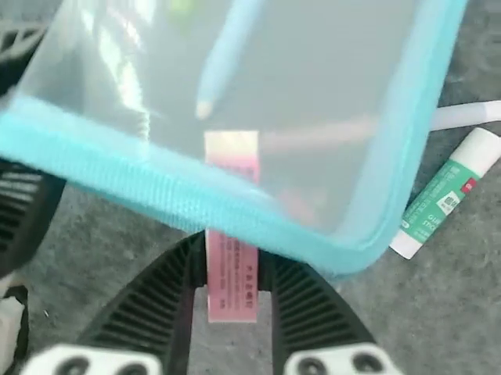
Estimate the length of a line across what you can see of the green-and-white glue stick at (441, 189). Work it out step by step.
True size ≈ 1.9 cm
Edge pixels: (431, 180), (457, 203)
Size in pixels = √((457 − 431)² + (203 − 180)²) = 35 px
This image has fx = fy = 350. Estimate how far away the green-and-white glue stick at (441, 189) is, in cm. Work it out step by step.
Depth = focal length × true size ÷ size in pixels = 350 × 1.9 ÷ 35 = 19.0 cm
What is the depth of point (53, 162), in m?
0.093
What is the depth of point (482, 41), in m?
0.191
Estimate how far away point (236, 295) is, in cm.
11.9
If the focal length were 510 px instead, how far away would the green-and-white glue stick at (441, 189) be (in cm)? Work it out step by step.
Depth = focal length × true size ÷ size in pixels = 510 × 1.9 ÷ 35 = 27.7 cm
